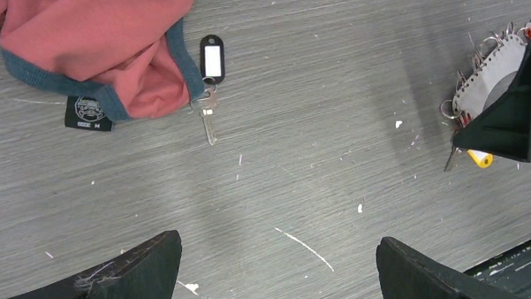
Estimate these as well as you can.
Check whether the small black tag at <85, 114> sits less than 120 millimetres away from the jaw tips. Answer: No.
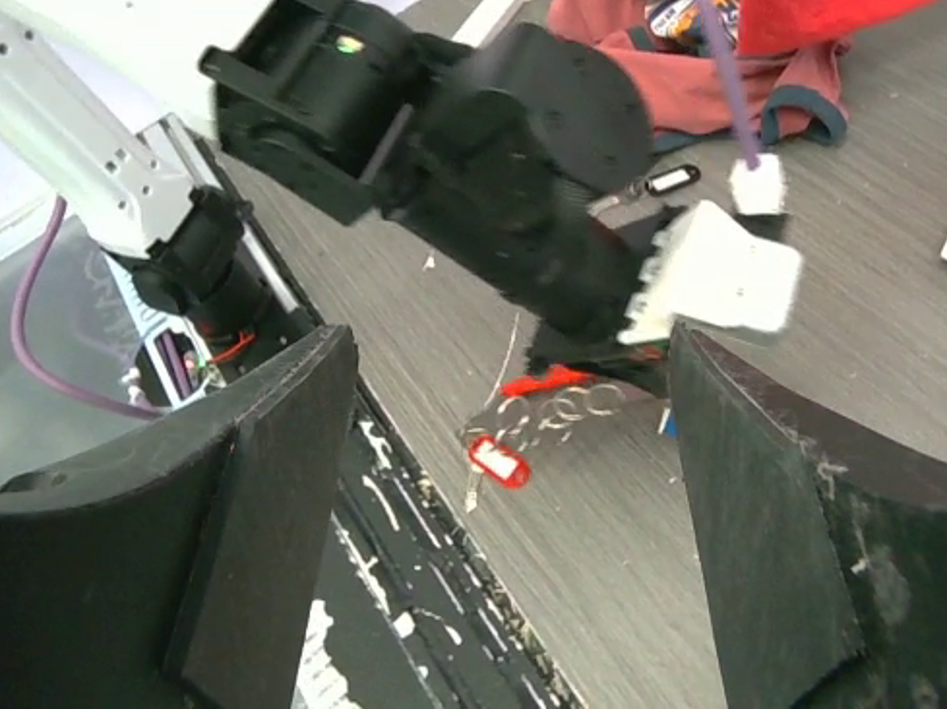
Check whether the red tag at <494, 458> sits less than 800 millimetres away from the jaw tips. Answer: Yes.
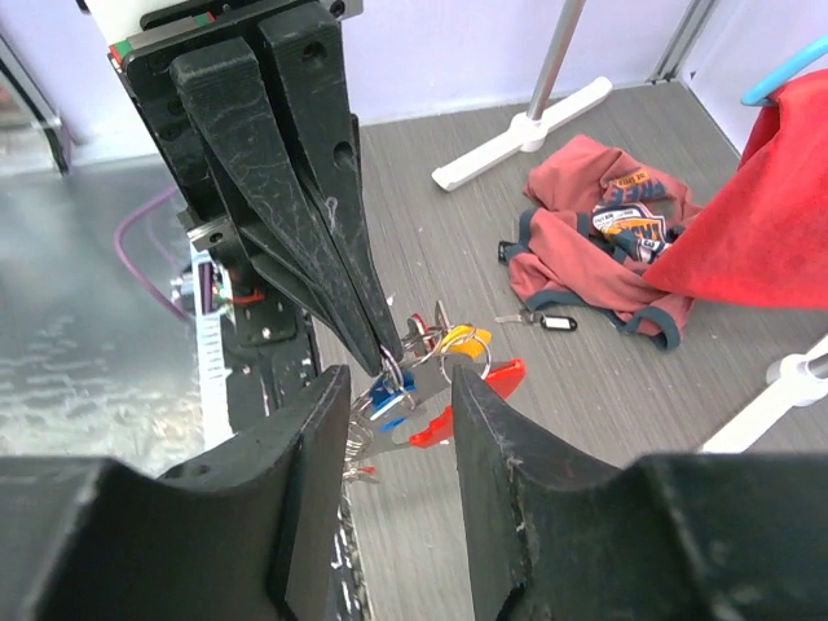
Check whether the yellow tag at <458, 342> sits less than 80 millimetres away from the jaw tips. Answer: Yes.
